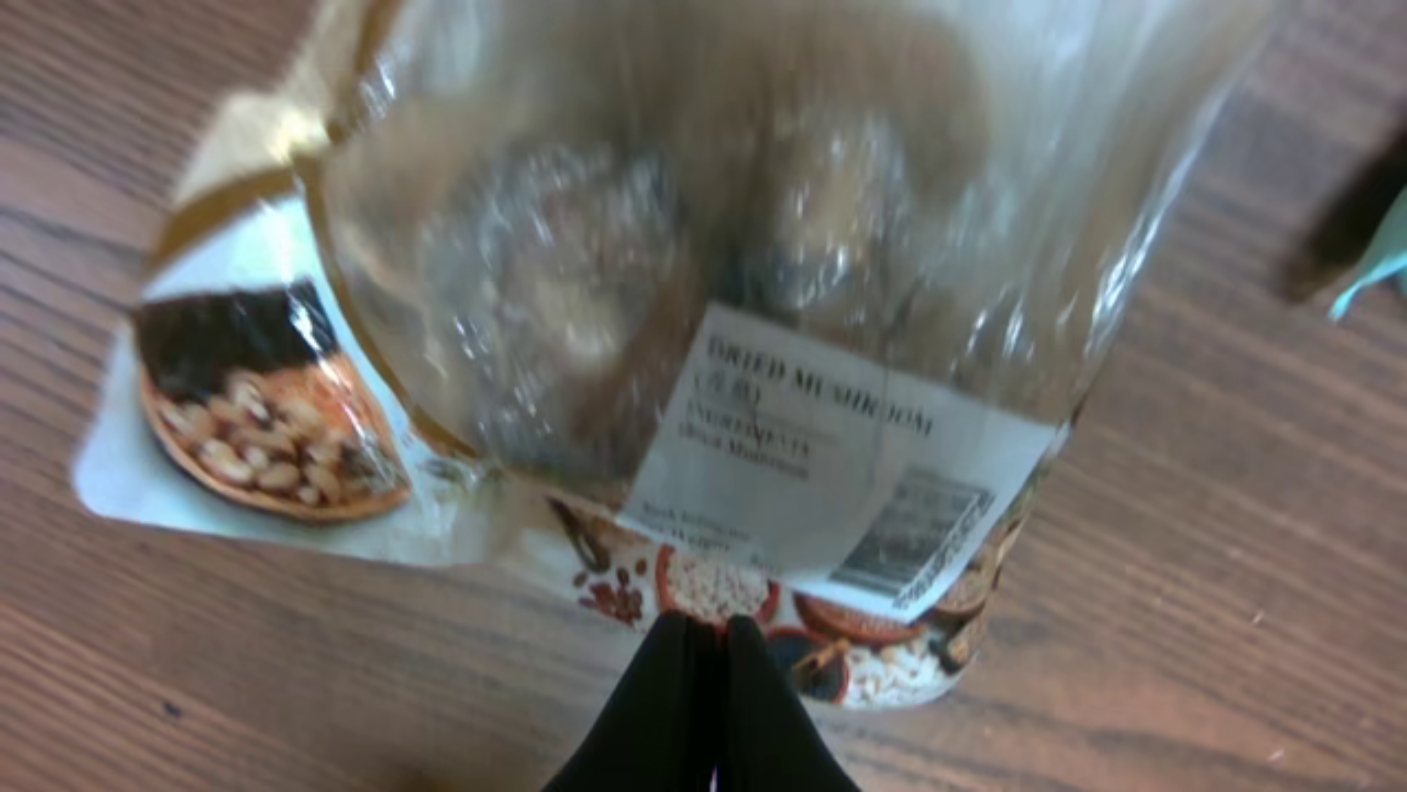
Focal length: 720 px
How broad is the white barcode label at (832, 474)?
46 mm
The packet is how far from the camera?
88 mm
